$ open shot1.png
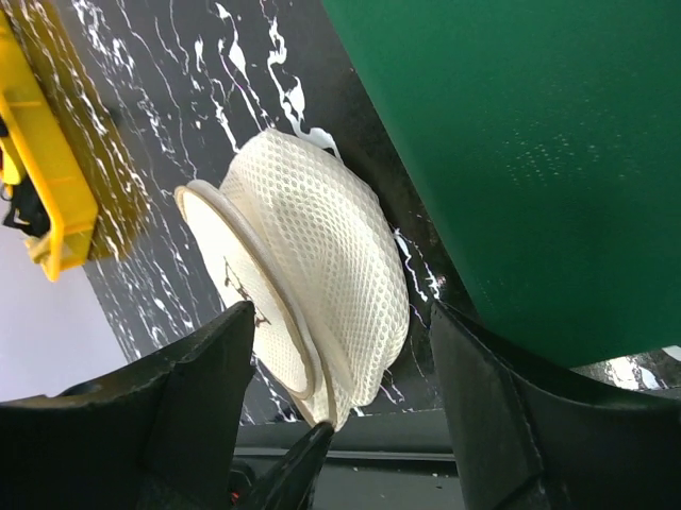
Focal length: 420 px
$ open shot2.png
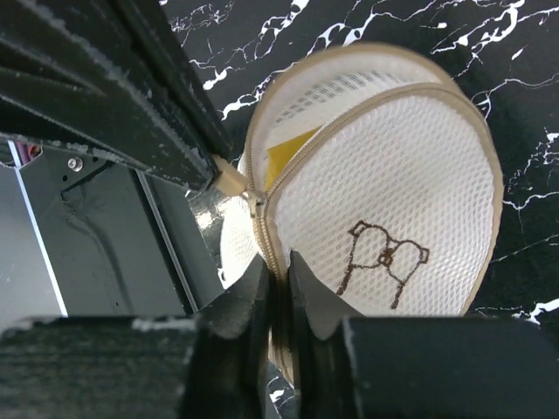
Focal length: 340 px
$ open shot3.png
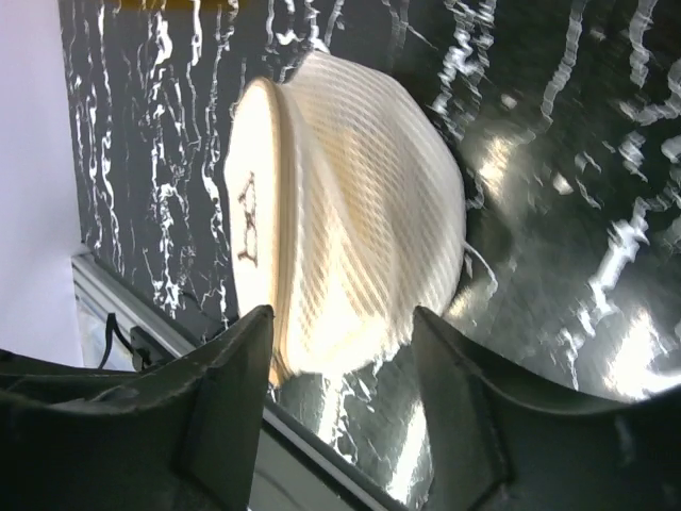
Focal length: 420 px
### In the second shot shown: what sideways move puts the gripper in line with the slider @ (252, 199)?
0.9 centimeters to the left

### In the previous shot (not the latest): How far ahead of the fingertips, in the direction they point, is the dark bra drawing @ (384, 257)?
1.0 centimeters

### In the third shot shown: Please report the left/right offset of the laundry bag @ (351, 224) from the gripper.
0.5 centimeters to the right

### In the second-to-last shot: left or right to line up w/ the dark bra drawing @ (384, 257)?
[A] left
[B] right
B

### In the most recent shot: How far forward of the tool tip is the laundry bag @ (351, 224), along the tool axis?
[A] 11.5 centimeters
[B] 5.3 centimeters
B

